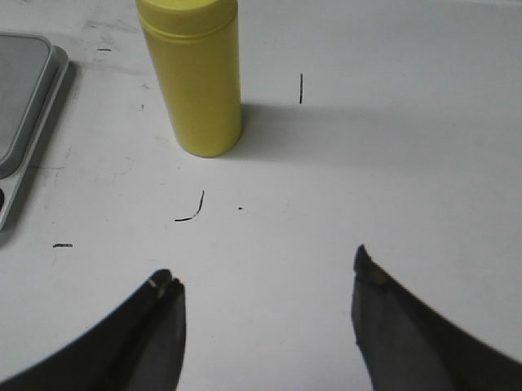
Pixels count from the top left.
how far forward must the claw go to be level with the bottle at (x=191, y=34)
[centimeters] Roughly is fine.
The bottle at (x=191, y=34) lies ahead of the gripper tips, along the gripper axis, by 16 centimeters.

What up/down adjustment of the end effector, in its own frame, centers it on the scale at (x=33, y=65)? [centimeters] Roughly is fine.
The up/down move of the end effector in its own frame that lines it up with the scale at (x=33, y=65) is 4 centimeters up.

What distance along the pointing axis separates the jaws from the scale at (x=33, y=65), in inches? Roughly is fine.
Measured along the approach axis, the fingertips are short of the scale at (x=33, y=65) by 11 inches.

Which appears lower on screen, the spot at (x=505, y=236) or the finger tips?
The finger tips are lower in the camera image.

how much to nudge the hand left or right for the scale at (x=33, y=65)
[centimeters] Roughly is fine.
The side offset from the fingertips to the scale at (x=33, y=65) works out to 21 centimeters left.

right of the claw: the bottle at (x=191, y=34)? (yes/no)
No

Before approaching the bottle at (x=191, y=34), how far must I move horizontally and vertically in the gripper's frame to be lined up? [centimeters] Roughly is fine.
To center the bottle at (x=191, y=34) on the tool axis, the gripper moves 4 centimeters left and 7 centimeters up.

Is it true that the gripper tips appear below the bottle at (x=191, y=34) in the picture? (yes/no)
Yes.

